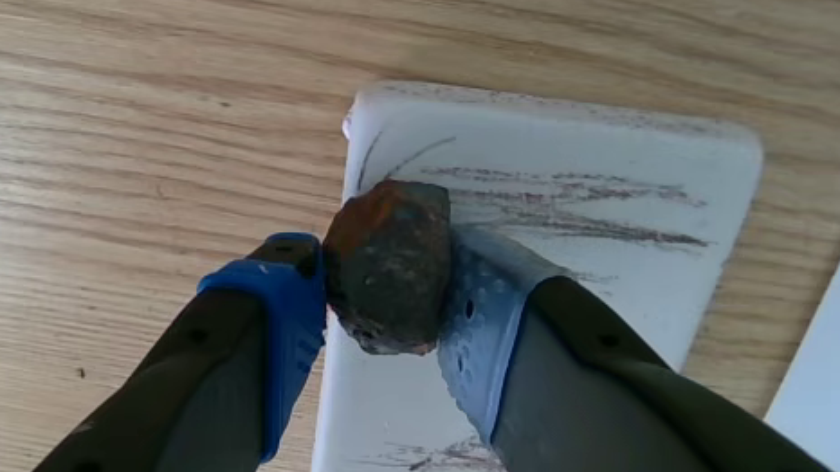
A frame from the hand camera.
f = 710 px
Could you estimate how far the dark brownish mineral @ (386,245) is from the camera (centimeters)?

12.5

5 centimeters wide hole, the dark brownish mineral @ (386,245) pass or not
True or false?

true

